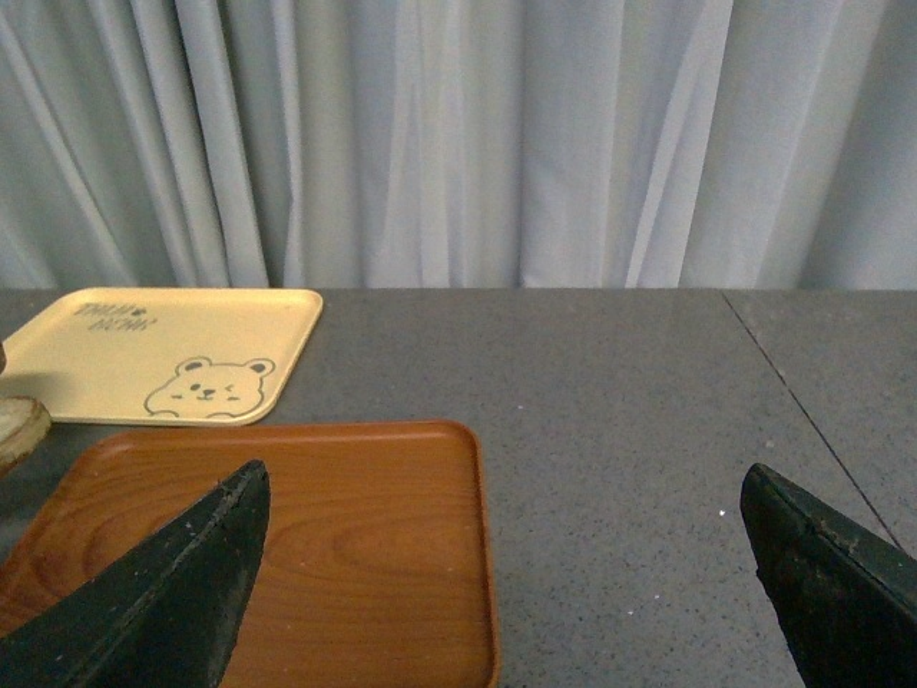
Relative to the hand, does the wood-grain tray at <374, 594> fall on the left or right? Left.
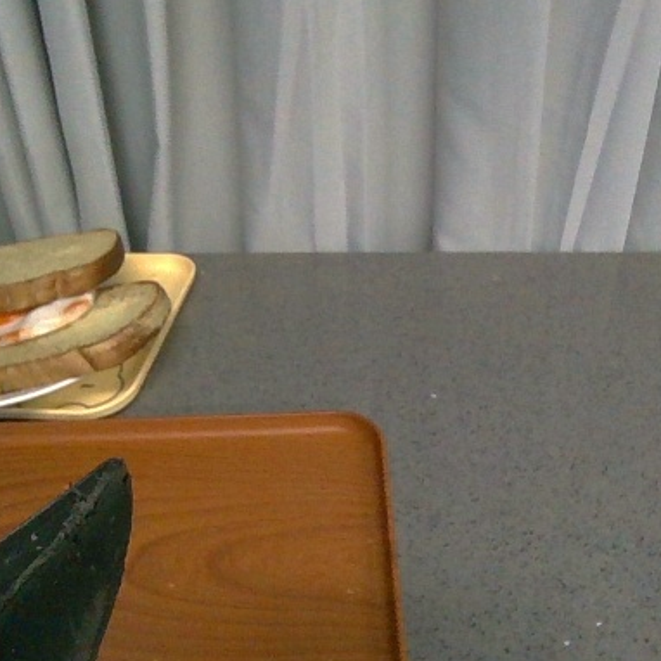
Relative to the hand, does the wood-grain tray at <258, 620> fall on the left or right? Left.
